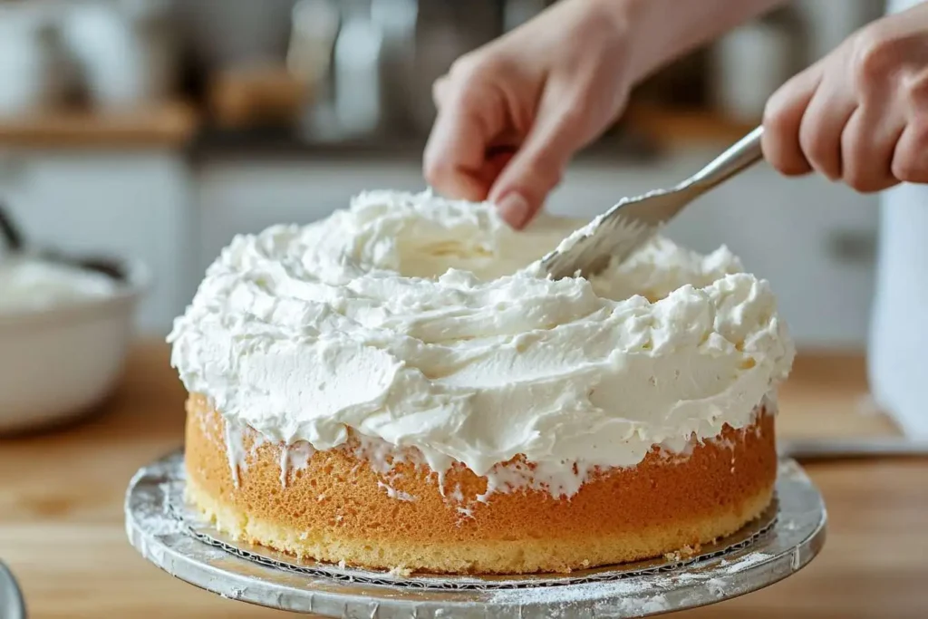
Lengthwise, the cake @ (x=475, y=395) comes in at around 21 centimetres.
Of the metal utensil @ (x=645, y=215) and the cake @ (x=475, y=395), the one farther from the camera is the metal utensil.
